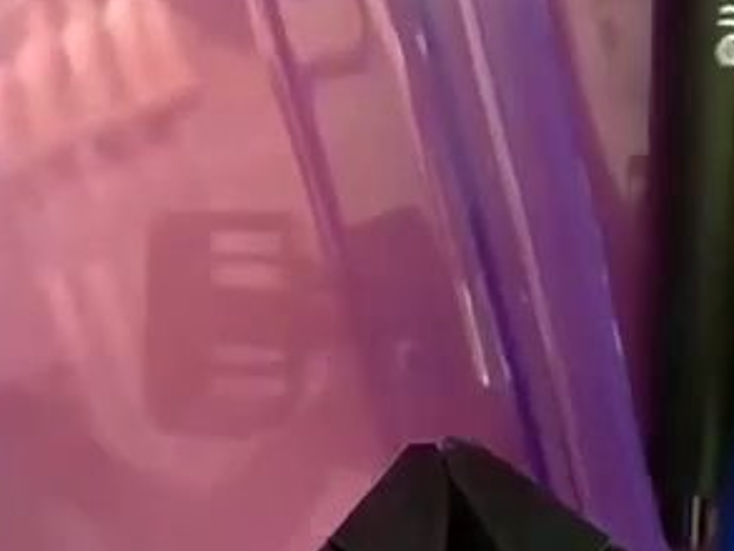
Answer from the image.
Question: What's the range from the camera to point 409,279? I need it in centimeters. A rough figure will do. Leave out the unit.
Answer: 14

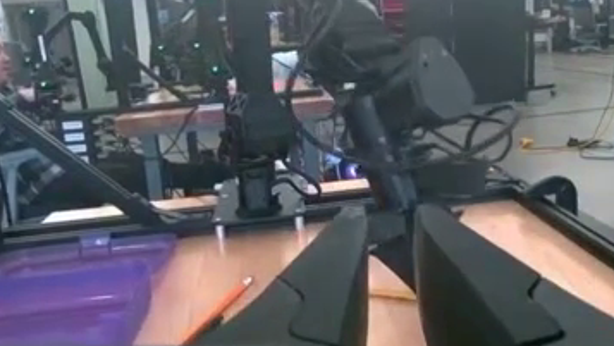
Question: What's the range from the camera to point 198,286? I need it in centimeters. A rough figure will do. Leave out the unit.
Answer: 63

